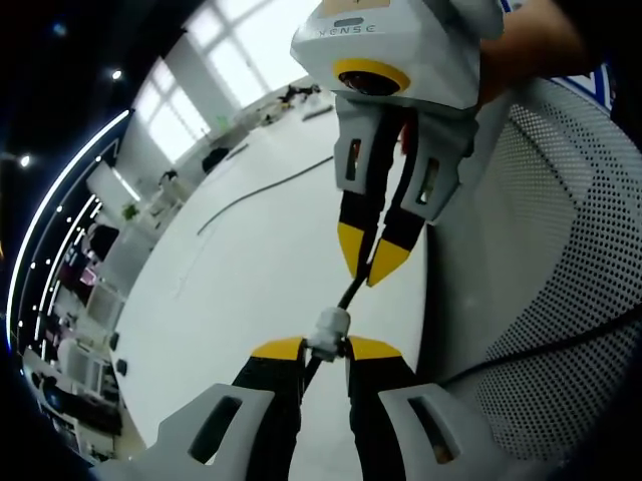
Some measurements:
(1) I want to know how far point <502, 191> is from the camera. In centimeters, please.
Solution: 25.4 cm
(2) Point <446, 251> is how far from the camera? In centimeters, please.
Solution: 25.2 cm
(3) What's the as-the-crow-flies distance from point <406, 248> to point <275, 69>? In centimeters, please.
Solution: 253.2 cm
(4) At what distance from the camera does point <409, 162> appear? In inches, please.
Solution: 4.4 in
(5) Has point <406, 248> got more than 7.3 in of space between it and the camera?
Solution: Nope
